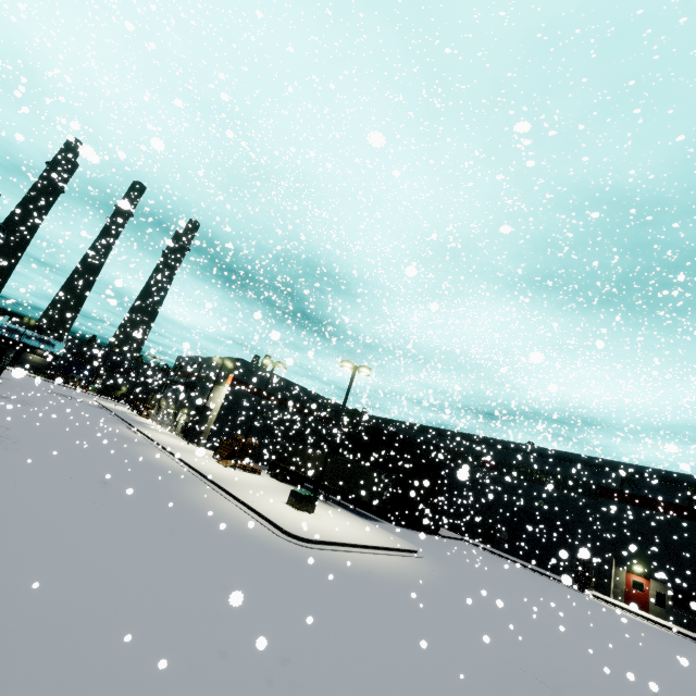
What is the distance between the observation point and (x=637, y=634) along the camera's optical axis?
1973 centimetres

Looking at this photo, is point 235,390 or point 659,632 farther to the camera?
point 235,390

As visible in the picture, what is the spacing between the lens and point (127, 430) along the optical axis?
35.2 m

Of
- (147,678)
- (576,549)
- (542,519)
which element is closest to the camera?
(147,678)

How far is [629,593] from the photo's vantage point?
2753cm

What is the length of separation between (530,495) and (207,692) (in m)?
36.9

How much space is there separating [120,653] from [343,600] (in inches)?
273

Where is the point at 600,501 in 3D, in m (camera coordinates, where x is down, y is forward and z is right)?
(13.71, 31.00, 22.52)

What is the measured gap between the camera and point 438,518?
1303 inches

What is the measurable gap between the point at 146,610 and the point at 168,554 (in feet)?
10.6

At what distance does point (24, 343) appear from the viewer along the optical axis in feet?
246

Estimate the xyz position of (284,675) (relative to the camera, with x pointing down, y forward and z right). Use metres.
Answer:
(6.26, 6.64, -1.21)

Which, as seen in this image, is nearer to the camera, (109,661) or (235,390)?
(109,661)

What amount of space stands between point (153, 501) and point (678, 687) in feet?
71.3

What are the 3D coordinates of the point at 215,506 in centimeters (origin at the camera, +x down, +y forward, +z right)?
(786, 1728, -656)

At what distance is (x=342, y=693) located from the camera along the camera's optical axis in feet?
22.0

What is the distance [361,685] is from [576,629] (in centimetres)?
1579

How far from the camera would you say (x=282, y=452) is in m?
39.6

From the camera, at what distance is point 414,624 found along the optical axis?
11.0 metres

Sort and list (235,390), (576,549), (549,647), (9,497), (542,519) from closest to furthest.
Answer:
(9,497)
(549,647)
(576,549)
(542,519)
(235,390)

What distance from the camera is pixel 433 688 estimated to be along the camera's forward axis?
7.84m

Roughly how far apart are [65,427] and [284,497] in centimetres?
1655
